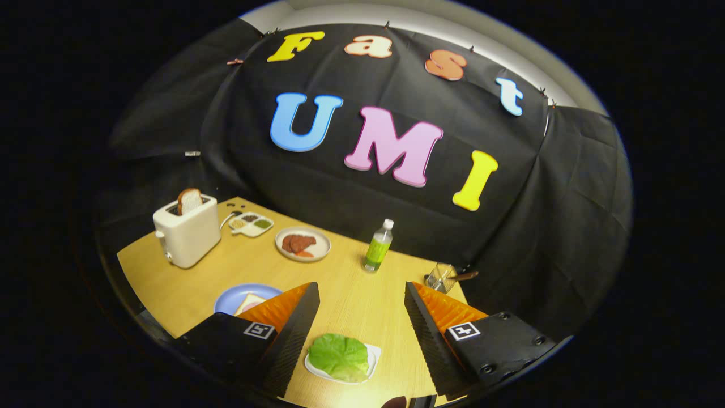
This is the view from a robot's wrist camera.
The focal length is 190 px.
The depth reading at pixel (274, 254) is 52.5 cm.
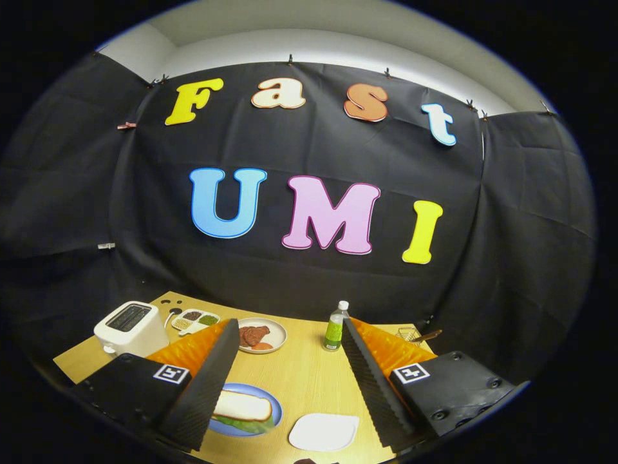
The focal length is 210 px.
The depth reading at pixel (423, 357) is 7.8 cm.
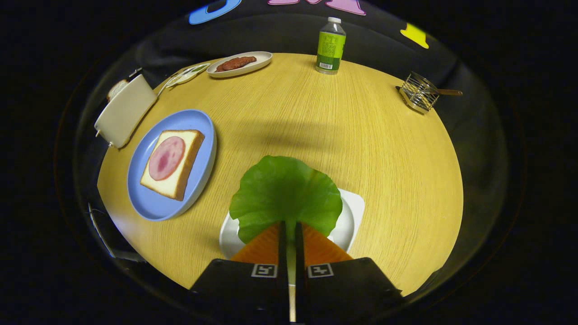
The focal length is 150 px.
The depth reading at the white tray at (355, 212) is 15.1 cm.
